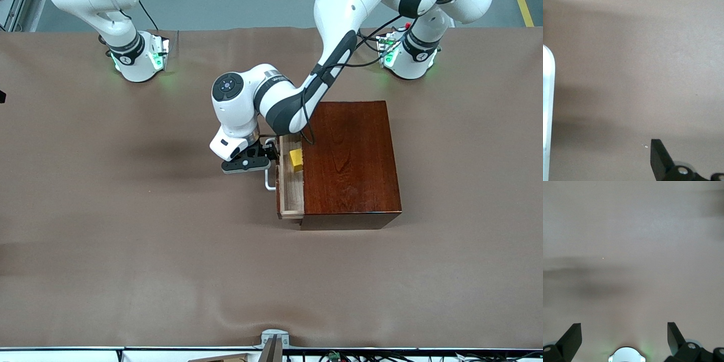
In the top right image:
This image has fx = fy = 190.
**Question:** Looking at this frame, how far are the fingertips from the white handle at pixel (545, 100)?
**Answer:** Approx. 64 mm

